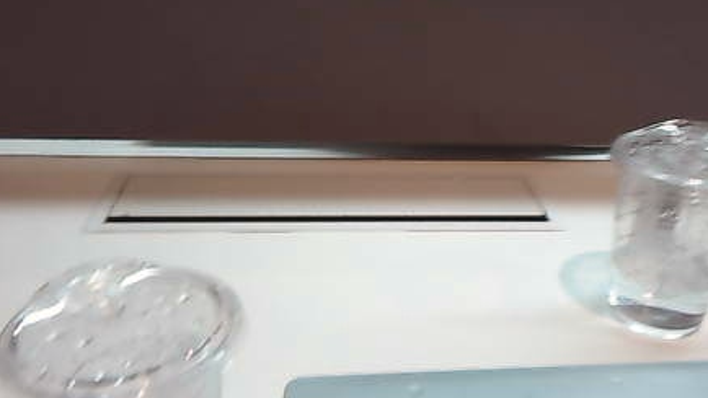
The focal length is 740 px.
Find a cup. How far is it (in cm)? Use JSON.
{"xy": [689, 178], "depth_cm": 45.2}
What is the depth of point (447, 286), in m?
0.551
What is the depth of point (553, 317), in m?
0.522
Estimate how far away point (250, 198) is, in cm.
66.9
